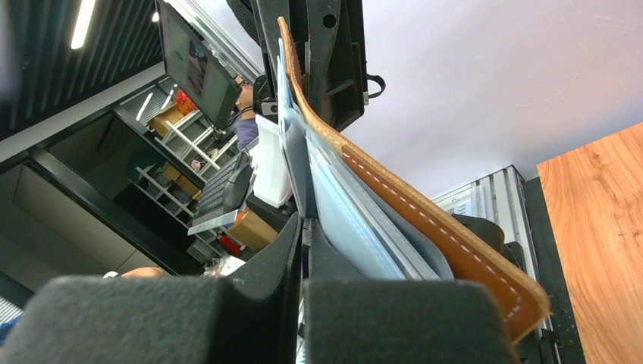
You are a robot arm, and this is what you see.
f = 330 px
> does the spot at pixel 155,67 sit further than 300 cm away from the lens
yes
